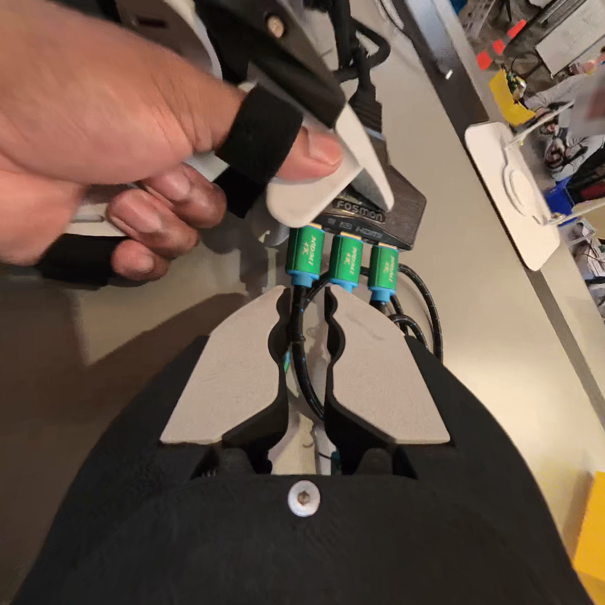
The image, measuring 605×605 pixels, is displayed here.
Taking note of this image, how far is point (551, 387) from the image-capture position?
0.34 m

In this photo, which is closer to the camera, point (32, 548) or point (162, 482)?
point (162, 482)

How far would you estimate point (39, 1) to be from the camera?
75 mm

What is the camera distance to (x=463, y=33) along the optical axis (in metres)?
0.47

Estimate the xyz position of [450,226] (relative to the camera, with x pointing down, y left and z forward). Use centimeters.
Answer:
(-8.9, -17.3, 31.8)

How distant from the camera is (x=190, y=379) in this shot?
7.9 centimetres

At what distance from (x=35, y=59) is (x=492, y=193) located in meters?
0.46

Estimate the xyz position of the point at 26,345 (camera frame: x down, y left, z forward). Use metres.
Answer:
(0.020, 0.127, 0.131)

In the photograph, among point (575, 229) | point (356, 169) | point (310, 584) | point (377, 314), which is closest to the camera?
point (310, 584)

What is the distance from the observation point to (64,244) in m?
0.11

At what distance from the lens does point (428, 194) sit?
31.2cm

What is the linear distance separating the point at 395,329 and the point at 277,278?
0.384 ft

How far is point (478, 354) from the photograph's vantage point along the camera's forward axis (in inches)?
11.34

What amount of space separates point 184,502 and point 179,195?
0.360 ft

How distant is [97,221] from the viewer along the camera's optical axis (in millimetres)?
115

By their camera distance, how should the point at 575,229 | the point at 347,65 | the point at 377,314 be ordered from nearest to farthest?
the point at 377,314
the point at 347,65
the point at 575,229

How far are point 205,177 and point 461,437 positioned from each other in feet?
0.45

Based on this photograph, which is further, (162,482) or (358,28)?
(358,28)

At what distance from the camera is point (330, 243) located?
0.711 feet

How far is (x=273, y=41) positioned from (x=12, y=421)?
18.7 cm

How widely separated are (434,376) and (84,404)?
15.6 centimetres

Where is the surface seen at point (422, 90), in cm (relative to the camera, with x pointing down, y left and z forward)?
(-27.5, -15.7, 35.9)

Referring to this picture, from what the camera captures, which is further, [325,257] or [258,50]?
[325,257]
